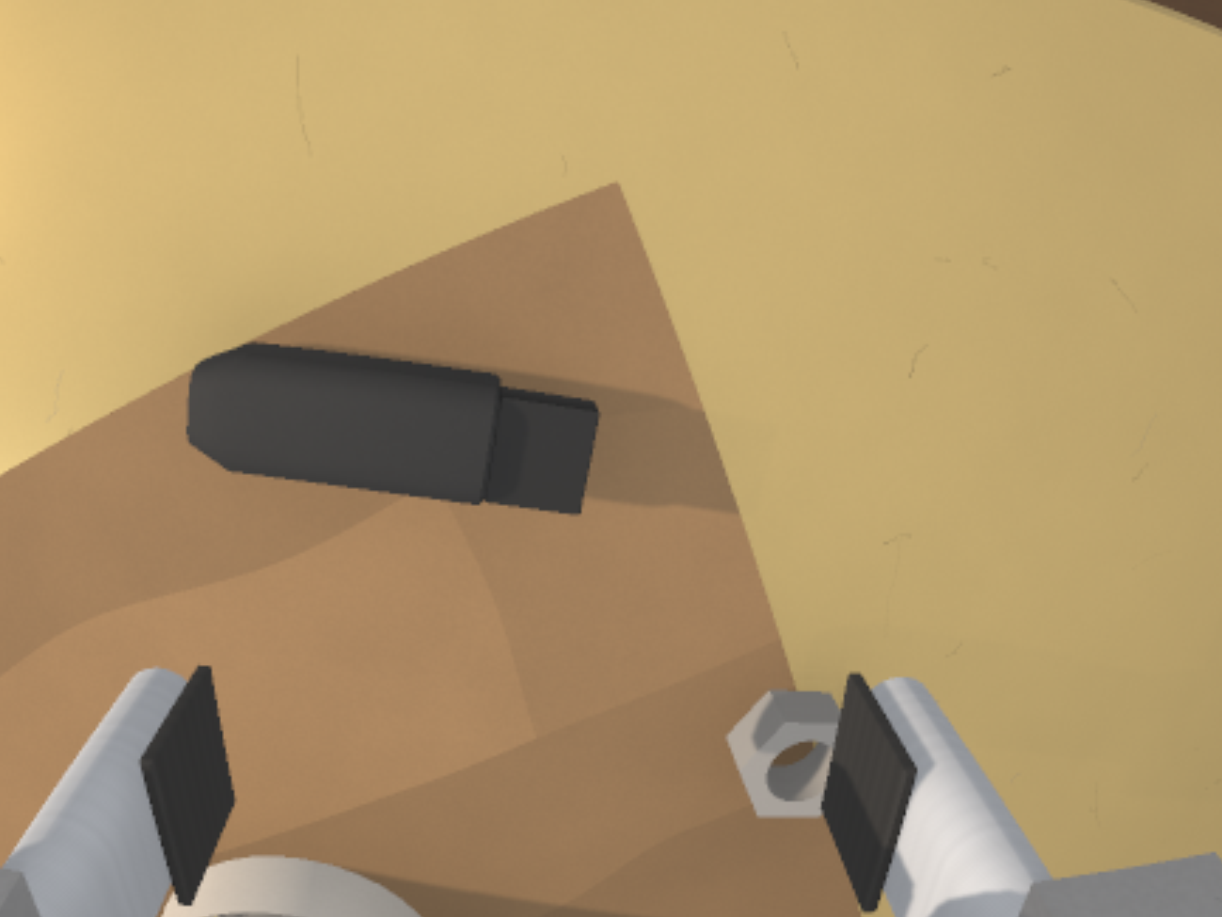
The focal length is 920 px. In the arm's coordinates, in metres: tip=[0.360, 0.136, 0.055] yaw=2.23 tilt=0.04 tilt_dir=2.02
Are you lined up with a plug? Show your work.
Plug: at (390, 427)
Spot straight below the gripper: (518, 579)
Gap right in the image ≈ -0.016 m
Gap up in the image ≈ 0.028 m
Image right, in the arm's axes = (cos(yaw), sin(yaw)) = (cos(2.23), sin(2.23)) = (-0.612, 0.790)
Image up, in the arm's axes = (-sin(yaw), cos(yaw)) = (-0.790, -0.612)
Move = gap right × image right + gap up × image up = -0.016 × (-0.612, 0.790) + 0.028 × (-0.790, -0.612) = (-0.012, -0.030) m
Target = tip + move = (0.360, 0.136) + (-0.012, -0.030) = (0.348, 0.106) m
Length of the move = √((-0.012)² + (-0.030)²) = 0.032 m
Lined up (within 0.02 m)? 0.032 ≥ 0.02, so no
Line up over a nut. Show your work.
Nut: at (774, 732)
Spot straight below the gripper: (518, 579)
Gap right in the image ≈ 0.040 m
Gap up in the image ≈ -0.022 m
Image right, in the arm's axes = (cos(yaw), sin(yaw)) = (cos(2.23), sin(2.23)) = (-0.612, 0.790)
Image up, in the arm's axes = (-sin(yaw), cos(yaw)) = (-0.790, -0.612)
Move = gap right × image right + gap up × image up = 0.040 × (-0.612, 0.790) + (-0.022) × (-0.790, -0.612) = (-0.007, 0.045) m
Target = tip + move = (0.360, 0.136) + (-0.007, 0.045) = (0.353, 0.181) m
Length of the move = √((-0.007)² + 0.045²) = 0.046 m
Already lined up (within 0.02 m)? 0.046 ≥ 0.02, so no
